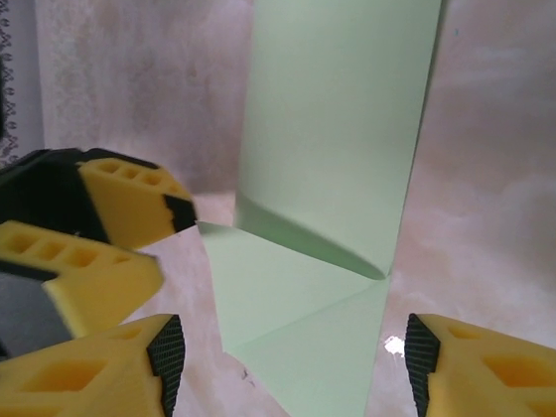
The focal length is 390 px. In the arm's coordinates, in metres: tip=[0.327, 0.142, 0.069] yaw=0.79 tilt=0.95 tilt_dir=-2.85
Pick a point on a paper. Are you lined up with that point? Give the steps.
Paper: pixel (345, 38)
Where the gripper would land if lowered straight down: (428, 286)
Offset right in the image ≈ -0.036 m
Offset up in the image ≈ 0.089 m
Image right, in the arm's axes = (cos(yaw), sin(yaw)) = (cos(0.79), sin(0.79)) = (0.704, 0.710)
Image up, in the arm's axes = (-sin(yaw), cos(yaw)) = (-0.710, 0.704)
Move = offset right × image right + offset up × image up = -0.036 × (0.704, 0.710) + 0.089 × (-0.710, 0.704) = (-0.089, 0.037) m
Goal = tip + move = (0.327, 0.142) + (-0.089, 0.037) = (0.238, 0.179) m
Length of the move = √((-0.089)² + 0.037²) = 0.096 m
Lined up (within 0.02 m)? 0.096 ≥ 0.02, so no
